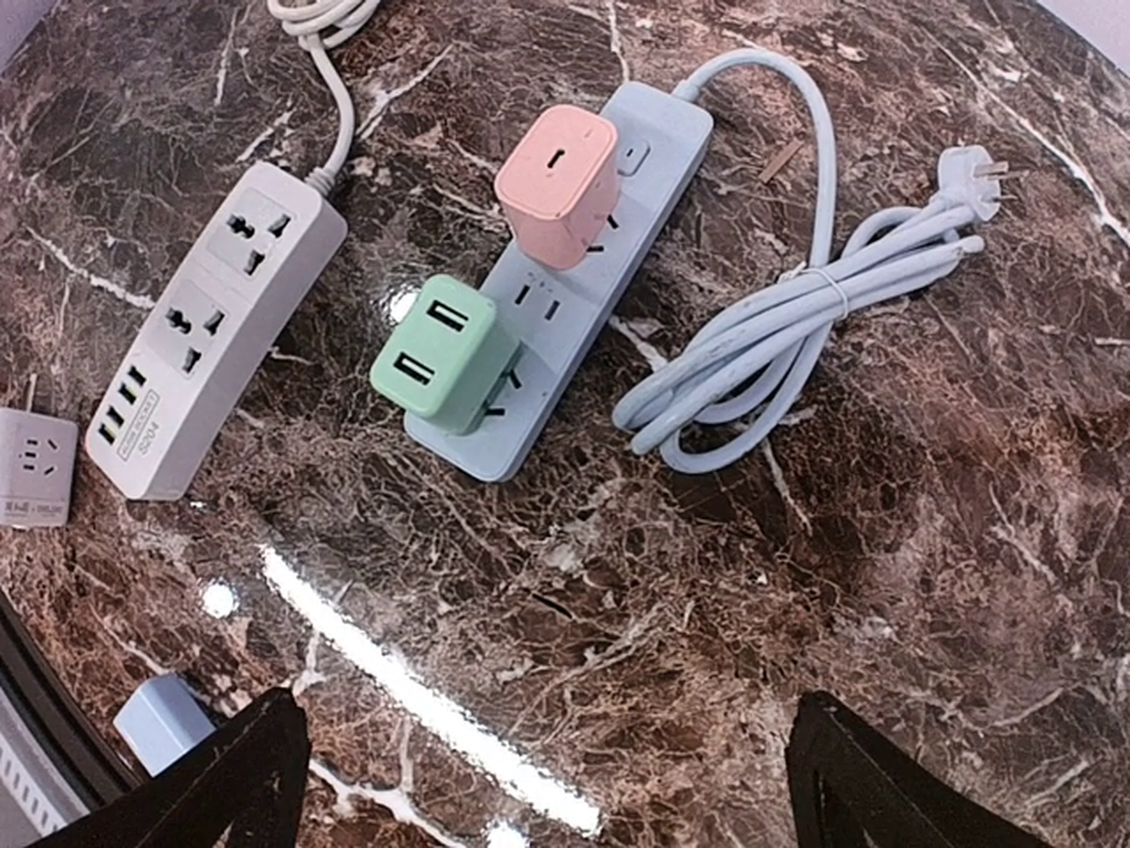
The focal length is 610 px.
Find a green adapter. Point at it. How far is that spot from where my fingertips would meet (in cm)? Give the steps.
Where the fingertips would meet: pixel (551, 732), depth ≈ 9.4 cm
Green adapter: pixel (442, 366), depth ≈ 16.9 cm
Forward = object depth - fingertip depth = 16.9 - 9.4 = 7.5 cm
Right of the fingertips ≈ -3.0 cm
Down from the fingertips ≈ -6.9 cm
Straight-line distance = √(forward² + right² + down²) = √(7.5² + (-3.0)² + (-6.9)²) = 10.6 cm
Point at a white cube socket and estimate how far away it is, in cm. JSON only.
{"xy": [37, 442], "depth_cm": 23.1}
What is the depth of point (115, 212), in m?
0.283
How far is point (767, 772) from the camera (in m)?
0.207
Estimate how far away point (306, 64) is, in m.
0.280
